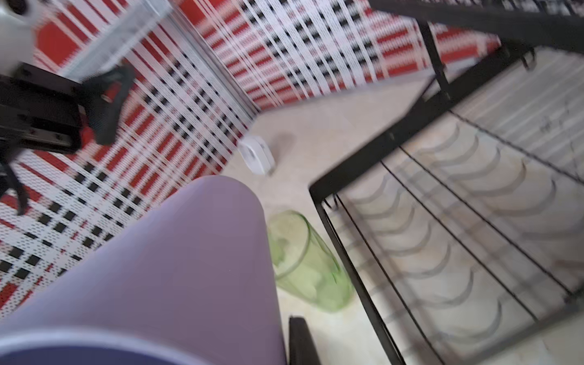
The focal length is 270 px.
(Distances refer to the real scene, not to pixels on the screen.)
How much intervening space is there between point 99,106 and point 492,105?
0.53m

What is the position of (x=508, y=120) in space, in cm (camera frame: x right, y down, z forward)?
(30.9, -8.2, 40.3)

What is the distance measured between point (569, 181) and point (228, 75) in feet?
2.82

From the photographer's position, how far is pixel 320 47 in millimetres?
697

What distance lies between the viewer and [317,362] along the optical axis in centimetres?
7.0

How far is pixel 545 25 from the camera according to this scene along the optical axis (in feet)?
0.51

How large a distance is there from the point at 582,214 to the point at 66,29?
3.148 feet

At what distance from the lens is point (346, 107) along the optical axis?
25.91 inches

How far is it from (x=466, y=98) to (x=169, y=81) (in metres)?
0.74

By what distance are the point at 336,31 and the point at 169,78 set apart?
0.49 meters

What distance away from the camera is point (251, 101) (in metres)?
0.98

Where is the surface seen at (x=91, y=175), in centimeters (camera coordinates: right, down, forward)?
(-50.2, -1.5, 66.7)

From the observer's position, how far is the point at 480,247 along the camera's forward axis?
327 millimetres

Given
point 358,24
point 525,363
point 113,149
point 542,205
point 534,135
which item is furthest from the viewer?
point 113,149

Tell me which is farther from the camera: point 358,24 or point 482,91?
point 358,24

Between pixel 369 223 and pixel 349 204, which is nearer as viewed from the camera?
pixel 369 223

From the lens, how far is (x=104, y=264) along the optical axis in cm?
6.6

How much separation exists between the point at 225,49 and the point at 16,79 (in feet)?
2.20

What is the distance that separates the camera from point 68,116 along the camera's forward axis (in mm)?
265

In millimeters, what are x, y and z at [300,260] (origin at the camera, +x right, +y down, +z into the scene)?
(9, 78, 291)

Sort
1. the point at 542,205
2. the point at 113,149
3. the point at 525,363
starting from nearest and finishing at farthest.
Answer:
the point at 525,363 < the point at 542,205 < the point at 113,149

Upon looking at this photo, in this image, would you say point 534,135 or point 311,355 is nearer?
point 311,355

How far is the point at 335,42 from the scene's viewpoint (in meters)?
0.67
